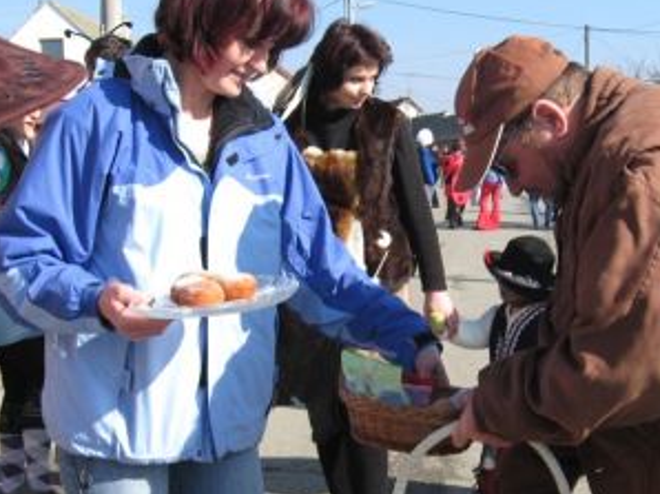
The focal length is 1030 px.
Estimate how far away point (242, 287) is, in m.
2.232
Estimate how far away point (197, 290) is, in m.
2.119
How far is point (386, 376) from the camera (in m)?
2.627
